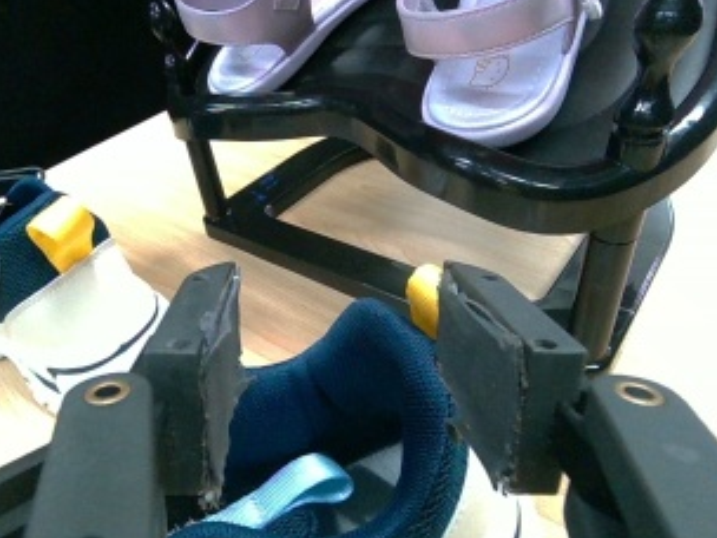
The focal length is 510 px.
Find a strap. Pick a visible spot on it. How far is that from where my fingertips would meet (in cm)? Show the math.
Where the fingertips would meet: at (336, 312), depth ≈ 11.2 cm
Strap: at (229, 17), depth ≈ 23.8 cm
Forward = object depth - fingertip depth = 23.8 - 11.2 = 12.6 cm
Right of the fingertips ≈ -3.9 cm
Down from the fingertips ≈ -12.8 cm
Total distance = √(forward² + right² + down²) = √(12.6² + (-3.9)² + (-12.8)²) = 18.4 cm
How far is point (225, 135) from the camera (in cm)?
27.4
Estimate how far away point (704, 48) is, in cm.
17.6
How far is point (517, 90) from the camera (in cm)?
18.8
